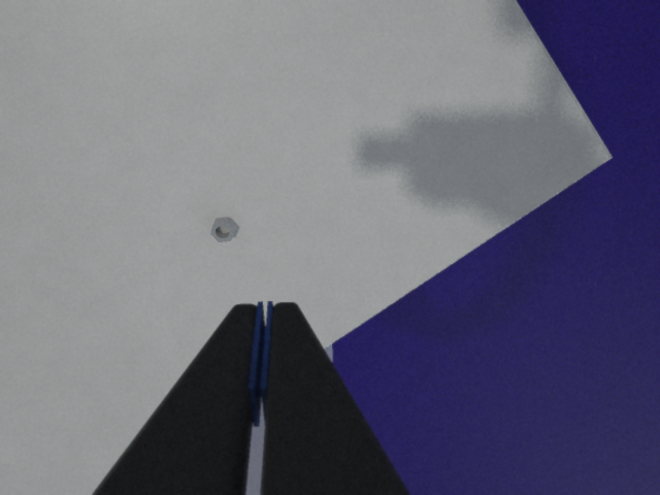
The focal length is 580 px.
The nut located at x=221, y=235 sits 35 centimetres from the camera.
Between the surface at x=572, y=424 and the surface at x=440, y=107, the one closer to the camera is the surface at x=440, y=107.
As the crow flies, the surface at x=21, y=95 to the surface at x=440, y=107 is 22 centimetres.
